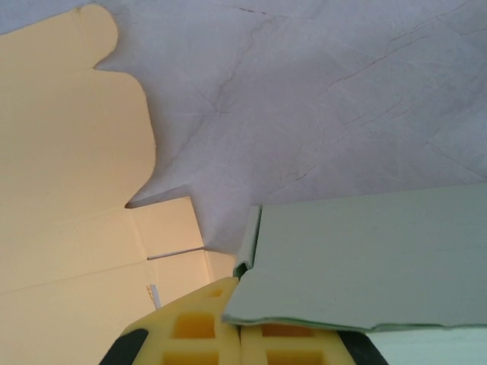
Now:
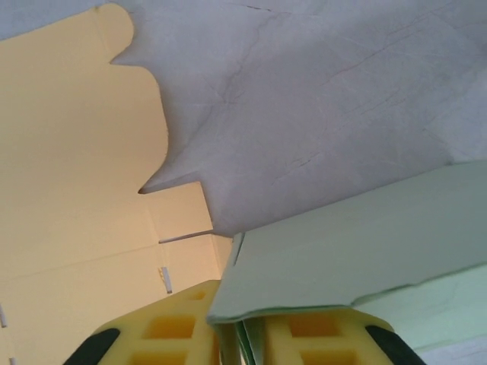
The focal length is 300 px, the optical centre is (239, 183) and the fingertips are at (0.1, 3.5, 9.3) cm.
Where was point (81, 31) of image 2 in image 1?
[62, 34]
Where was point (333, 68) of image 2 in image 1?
[332, 76]
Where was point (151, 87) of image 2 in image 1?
[137, 95]
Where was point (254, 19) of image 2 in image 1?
[248, 22]
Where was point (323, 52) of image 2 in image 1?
[320, 59]
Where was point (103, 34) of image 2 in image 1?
[85, 37]
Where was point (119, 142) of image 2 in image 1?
[104, 153]
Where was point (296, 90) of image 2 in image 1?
[292, 100]
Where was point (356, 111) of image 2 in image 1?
[355, 122]
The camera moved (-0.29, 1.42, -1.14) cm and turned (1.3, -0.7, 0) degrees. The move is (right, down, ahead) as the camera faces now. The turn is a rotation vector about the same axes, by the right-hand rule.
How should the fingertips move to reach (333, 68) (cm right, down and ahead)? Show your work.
Match in image 1: (332, 76)
Lens distortion: small
Without the rotation = (332, 76) rotated by (-1.3, 0.7, 0) degrees = (335, 83)
Shift in y = 83 - 68 = 15 px
Pixels from centre = 83 - 183 = -100 px
Depth = (focal length * move down - pixels from centre * move ahead) / shift = (300 * 1.42 - (-100) * (-1.14)) / 15 = (426 - 114) / 15 = 312 / 15 = 20.8 cm
Right of the camera = (x - centre x) * depth / focal length = (333 - 239) * 20.8 / 300 = 6.5 cm
Down from the camera = (y - centre y) * depth / focal length = (68 - 183) * 20.8 / 300 = -8.0 cm
From the fingertips = (right, down, depth) - fingertips = (6.5, -8.0, 20.8) - (0.1, 3.5, 9.3) = (6.4, -11.5, 11.5) cm
Between the fingers? no
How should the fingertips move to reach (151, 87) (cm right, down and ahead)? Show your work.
Match in image 1: (137, 95)
Lens distortion: small
Without the rotation = (137, 95) rotated by (-1.3, 0.7, 0) degrees = (142, 103)
Shift in y = 103 - 87 = 16 px
Pixels from centre = 103 - 183 = -80 px
Depth = (focal length * move down - pixels from centre * move ahead) / shift = (300 * 1.42 - (-80) * (-1.14)) / 16 = (426 - 91.2) / 16 = 334.8 / 16 = 20.9 cm
Right of the camera = (x - centre x) * depth / focal length = (151 - 239) * 20.9 / 300 = -6.1 cm
Down from the camera = (y - centre y) * depth / focal length = (87 - 183) * 20.9 / 300 = -6.7 cm
From the fingertips = (right, down, depth) - fingertips = (-6.1, -6.7, 20.9) - (0.1, 3.5, 9.3) = (-6.2, -10.2, 11.6) cm
Between the fingers? no
